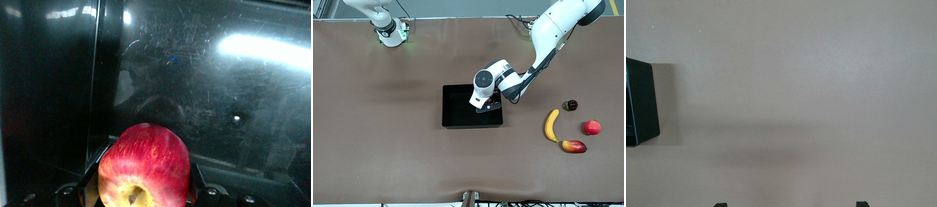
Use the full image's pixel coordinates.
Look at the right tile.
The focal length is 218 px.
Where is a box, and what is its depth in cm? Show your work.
Pixel: (640, 104)
Endpoints: (643, 61), (643, 142)
Apparent size = 142 - 61 = 81 px
Actual size ≈ 22.5 cm
Depth = focal length × actual size / apparent size = 218 × 22.5 / 81 = 60.6 cm
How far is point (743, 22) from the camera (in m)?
0.608
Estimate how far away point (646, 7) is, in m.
0.611
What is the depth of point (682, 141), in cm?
68.2
